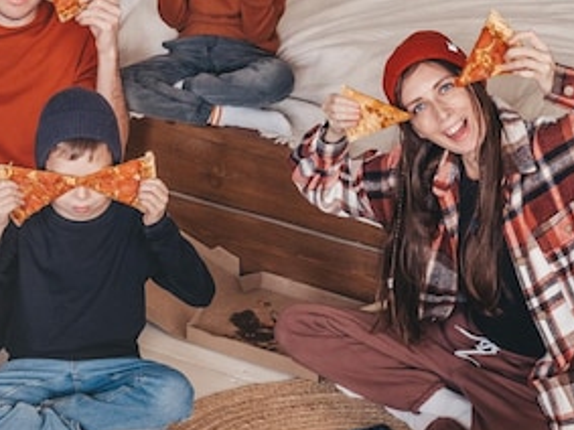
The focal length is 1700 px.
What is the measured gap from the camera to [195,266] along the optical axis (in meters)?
2.70

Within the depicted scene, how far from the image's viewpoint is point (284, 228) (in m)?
3.14

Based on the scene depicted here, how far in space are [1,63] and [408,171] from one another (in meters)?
0.83

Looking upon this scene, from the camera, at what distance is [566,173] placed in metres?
2.54

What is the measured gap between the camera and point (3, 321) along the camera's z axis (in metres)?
2.82

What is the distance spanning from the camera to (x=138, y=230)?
8.76 feet

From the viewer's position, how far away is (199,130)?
318 cm

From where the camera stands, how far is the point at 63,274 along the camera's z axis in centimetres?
263

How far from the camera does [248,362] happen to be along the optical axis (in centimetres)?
297

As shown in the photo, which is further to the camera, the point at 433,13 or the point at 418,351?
the point at 433,13

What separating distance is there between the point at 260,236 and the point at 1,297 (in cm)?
58

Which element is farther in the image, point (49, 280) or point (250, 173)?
point (250, 173)

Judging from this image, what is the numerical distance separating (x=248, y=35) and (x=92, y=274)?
2.67 ft

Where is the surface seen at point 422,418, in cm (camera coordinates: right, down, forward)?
(22, 33, 277)

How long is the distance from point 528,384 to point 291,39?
3.44 feet

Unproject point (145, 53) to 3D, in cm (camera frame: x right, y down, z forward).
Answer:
(-29, -32, 341)

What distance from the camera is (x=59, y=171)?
2596 millimetres

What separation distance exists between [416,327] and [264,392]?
0.31 metres

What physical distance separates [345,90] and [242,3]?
724mm

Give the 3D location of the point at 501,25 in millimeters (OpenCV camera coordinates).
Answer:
(315, -278, 2487)
